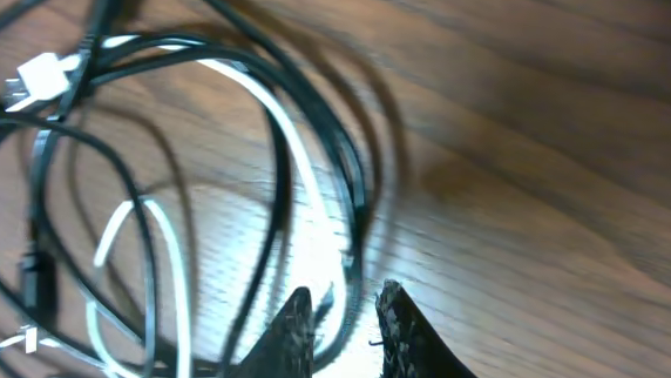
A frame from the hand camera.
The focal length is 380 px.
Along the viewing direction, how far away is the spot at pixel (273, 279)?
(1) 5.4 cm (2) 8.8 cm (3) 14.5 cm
3

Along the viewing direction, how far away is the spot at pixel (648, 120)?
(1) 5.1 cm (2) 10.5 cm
2

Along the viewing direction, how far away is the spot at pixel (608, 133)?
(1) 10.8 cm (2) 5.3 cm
1

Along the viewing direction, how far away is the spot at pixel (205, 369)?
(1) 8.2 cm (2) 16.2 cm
2

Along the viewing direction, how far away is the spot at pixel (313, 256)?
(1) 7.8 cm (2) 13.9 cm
2

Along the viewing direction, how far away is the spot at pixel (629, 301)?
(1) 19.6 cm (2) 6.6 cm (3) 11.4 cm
3

